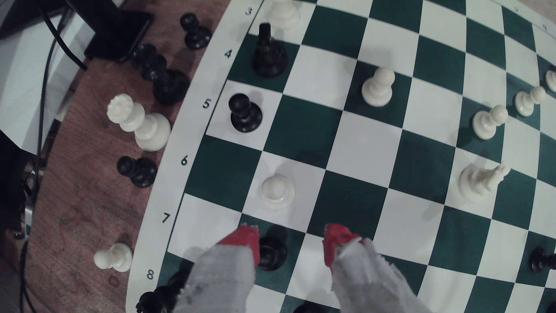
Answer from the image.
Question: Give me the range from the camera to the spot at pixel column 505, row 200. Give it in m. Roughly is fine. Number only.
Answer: 0.18

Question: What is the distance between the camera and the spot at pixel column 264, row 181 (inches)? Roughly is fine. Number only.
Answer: 7

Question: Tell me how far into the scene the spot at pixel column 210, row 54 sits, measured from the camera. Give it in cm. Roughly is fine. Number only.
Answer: 21

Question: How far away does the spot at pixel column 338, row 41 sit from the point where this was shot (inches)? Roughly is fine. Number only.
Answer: 8

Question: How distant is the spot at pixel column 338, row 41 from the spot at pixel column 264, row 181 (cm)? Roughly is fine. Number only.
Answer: 10

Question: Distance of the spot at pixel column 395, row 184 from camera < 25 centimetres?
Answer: yes

